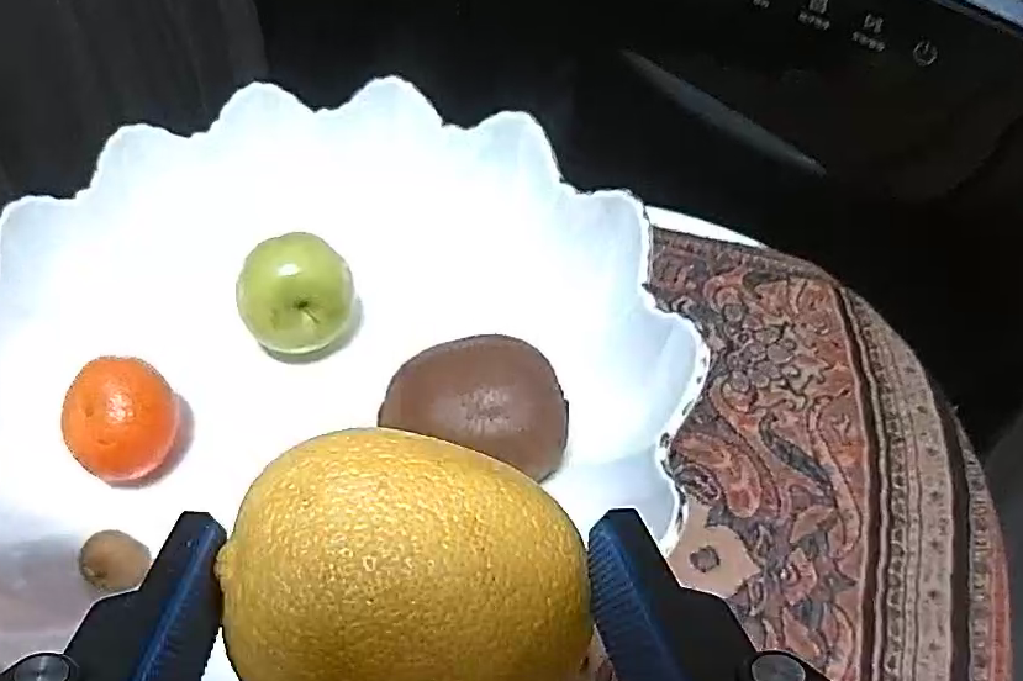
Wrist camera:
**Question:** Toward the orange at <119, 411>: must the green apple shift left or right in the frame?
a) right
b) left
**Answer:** b

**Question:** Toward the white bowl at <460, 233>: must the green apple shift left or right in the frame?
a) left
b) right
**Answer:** b

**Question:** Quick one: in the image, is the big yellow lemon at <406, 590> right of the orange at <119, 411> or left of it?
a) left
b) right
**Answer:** b

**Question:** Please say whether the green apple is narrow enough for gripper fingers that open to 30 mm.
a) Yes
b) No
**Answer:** b

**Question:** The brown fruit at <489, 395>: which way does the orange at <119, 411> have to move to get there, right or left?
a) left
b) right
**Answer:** b

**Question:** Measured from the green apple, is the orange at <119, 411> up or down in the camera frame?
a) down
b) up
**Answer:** a

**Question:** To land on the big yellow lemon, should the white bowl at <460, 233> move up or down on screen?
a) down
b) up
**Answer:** a

